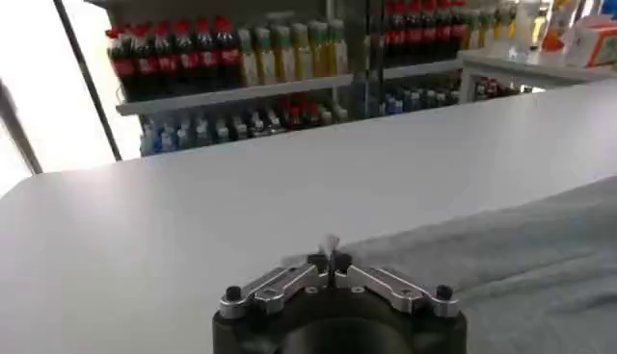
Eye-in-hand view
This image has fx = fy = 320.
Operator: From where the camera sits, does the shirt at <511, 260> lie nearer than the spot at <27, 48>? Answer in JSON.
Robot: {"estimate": true}
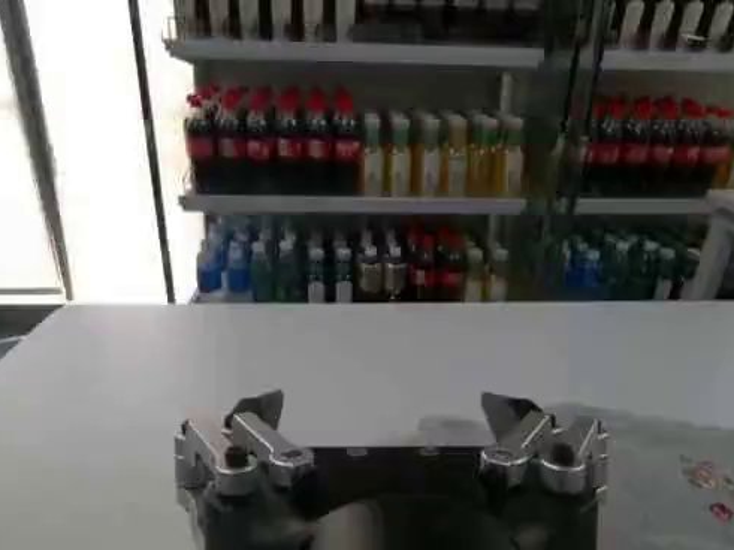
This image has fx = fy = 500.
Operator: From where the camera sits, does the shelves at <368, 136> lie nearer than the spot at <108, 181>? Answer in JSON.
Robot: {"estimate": true}
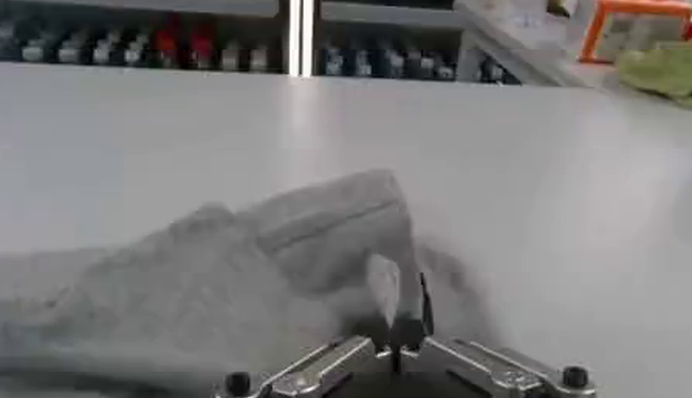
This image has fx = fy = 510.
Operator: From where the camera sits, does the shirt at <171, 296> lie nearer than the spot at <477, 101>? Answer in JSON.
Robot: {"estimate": true}
